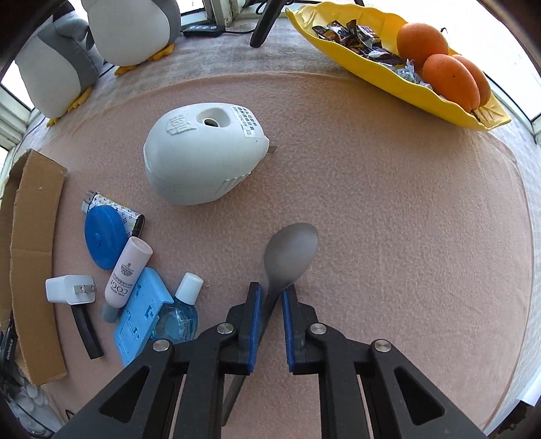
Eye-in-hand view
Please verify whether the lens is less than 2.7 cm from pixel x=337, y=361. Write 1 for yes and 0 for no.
0
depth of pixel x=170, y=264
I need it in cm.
12.9 cm.
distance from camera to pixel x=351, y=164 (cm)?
13.6 cm.
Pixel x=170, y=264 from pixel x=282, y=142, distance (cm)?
11.7 cm.
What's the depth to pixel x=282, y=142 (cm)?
14.1 cm.
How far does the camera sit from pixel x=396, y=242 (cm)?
12.6 cm.
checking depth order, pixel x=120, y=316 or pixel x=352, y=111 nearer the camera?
Pixel x=120, y=316.
